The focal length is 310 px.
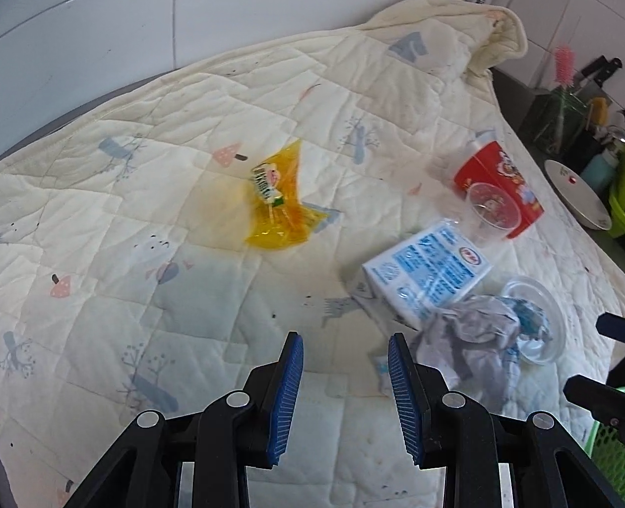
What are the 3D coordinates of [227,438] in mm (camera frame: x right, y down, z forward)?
(-22, 44, 62)

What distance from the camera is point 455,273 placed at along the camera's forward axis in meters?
0.22

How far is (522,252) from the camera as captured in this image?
11.97 inches

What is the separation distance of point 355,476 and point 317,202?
0.25 metres

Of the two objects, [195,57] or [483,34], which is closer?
[195,57]

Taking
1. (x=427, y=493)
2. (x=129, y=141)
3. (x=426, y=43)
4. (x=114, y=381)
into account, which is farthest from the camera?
(x=426, y=43)

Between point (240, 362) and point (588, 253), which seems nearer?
point (240, 362)

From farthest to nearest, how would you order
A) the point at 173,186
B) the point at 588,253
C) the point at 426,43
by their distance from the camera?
1. the point at 588,253
2. the point at 426,43
3. the point at 173,186

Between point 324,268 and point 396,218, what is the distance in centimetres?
10.4

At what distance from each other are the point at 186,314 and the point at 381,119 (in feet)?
0.98

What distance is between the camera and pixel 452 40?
0.923ft

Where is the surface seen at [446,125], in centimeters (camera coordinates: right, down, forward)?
(18.9, -18.9, 38.5)

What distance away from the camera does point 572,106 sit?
1.455 ft

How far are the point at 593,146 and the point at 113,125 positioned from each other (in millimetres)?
873

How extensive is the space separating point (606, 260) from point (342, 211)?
44.4 cm

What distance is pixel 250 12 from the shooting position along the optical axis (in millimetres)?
238

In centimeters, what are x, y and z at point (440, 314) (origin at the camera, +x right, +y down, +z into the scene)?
(8.1, 3.8, 17.9)

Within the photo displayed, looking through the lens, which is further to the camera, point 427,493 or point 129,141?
point 129,141

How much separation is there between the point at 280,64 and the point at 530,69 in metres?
0.57

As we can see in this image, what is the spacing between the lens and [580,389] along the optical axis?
0.10 meters

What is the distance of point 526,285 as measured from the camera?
25.9cm

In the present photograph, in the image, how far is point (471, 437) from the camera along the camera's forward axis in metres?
0.06

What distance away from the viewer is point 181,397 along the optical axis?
0.18 m
